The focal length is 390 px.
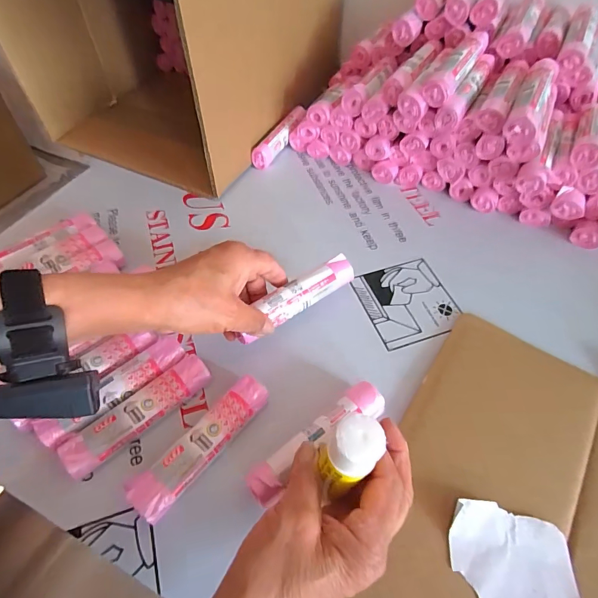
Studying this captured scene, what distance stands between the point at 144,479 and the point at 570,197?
48.4 cm

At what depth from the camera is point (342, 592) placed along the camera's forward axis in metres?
0.20

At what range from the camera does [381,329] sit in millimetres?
383

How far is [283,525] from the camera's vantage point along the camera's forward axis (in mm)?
211

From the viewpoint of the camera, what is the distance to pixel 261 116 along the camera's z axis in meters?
0.51

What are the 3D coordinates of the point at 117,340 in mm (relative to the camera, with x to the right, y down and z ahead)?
(-157, 36, 341)

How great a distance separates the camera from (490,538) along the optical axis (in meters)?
0.27

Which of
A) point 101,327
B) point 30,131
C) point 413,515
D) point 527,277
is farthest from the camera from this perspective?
point 30,131

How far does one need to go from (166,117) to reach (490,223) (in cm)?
49.2

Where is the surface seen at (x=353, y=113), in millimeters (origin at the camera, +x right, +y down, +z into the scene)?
(67, -228, 485)

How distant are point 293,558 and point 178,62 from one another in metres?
0.75

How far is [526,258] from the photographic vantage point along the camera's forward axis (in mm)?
444

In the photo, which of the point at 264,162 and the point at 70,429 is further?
the point at 264,162

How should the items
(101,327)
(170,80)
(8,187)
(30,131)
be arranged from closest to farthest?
(101,327) < (170,80) < (8,187) < (30,131)

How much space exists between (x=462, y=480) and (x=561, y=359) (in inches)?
6.32

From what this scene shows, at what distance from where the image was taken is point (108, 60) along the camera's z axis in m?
0.59

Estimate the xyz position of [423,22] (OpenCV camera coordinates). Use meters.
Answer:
(0.153, -0.341, 0.487)

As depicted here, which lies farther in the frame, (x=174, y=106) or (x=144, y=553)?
(x=174, y=106)

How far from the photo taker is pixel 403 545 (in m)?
0.27

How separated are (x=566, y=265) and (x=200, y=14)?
450 mm

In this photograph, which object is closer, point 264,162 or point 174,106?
point 264,162

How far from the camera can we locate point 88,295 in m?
0.24
